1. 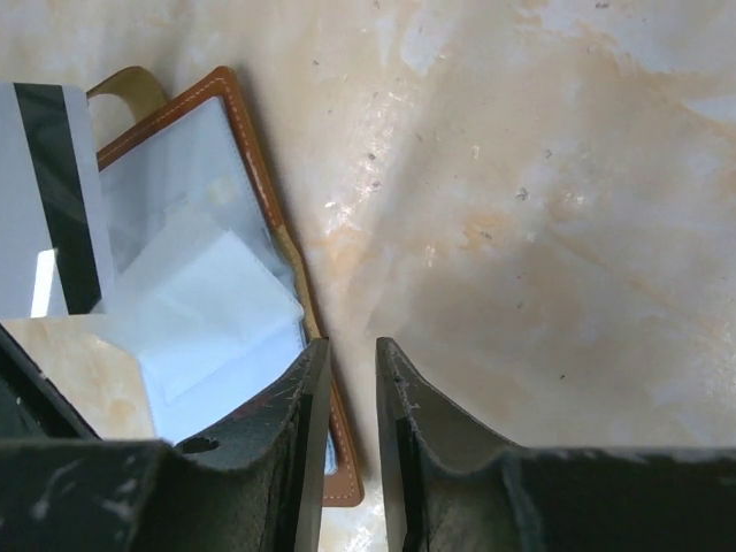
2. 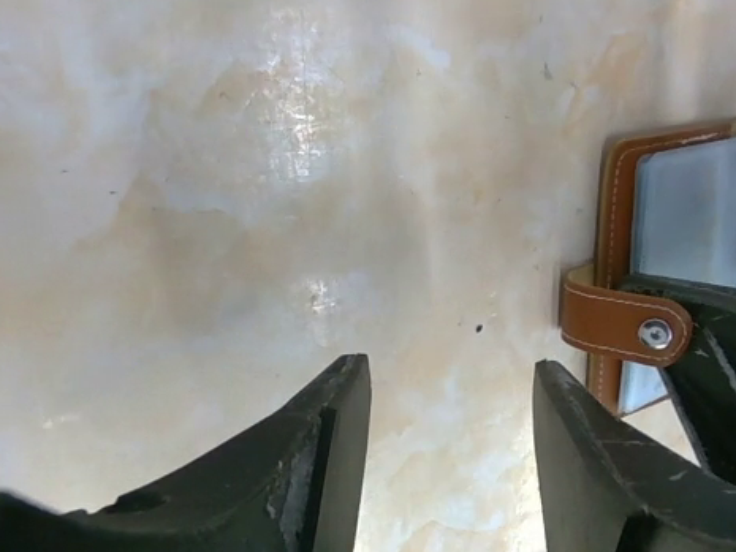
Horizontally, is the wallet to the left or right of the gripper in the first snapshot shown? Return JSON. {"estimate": "left"}
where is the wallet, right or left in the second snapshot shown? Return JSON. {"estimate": "right"}
